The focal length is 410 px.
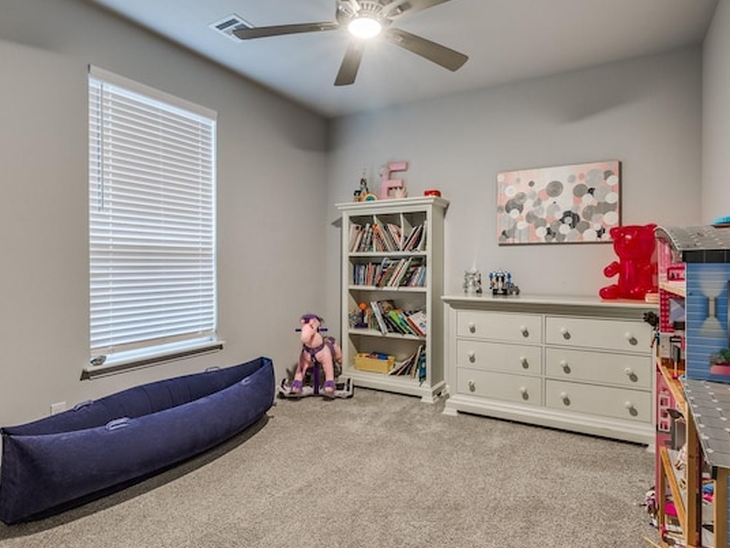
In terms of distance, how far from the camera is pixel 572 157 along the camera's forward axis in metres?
2.92

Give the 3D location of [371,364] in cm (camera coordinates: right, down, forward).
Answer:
(6, 79, 359)

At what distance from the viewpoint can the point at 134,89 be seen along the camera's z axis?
98.7 inches

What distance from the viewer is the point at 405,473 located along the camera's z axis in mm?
2113

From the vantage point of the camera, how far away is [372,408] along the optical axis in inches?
121

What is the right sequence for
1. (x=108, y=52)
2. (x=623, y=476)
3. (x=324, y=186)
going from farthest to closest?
(x=324, y=186)
(x=108, y=52)
(x=623, y=476)

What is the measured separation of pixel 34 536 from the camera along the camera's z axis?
172 cm

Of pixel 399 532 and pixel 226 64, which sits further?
pixel 226 64

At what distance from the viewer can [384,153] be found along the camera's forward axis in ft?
12.3

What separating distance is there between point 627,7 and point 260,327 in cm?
322

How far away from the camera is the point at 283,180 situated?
3580 millimetres

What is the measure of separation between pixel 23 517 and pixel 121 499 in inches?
13.5

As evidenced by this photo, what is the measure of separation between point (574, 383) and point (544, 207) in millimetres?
1296

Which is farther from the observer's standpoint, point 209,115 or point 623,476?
point 209,115

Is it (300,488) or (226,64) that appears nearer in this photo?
(300,488)

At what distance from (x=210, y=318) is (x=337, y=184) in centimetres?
178

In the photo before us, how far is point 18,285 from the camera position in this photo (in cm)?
207

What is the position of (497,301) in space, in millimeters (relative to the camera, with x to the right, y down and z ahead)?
(902, 188, 2702)

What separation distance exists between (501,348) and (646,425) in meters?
0.92

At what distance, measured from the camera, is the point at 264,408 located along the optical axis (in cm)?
269

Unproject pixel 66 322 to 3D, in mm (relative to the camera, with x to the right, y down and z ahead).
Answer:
(-1568, 253, 2244)

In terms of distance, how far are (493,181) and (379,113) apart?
128cm

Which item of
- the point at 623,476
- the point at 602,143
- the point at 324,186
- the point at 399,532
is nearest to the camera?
the point at 399,532
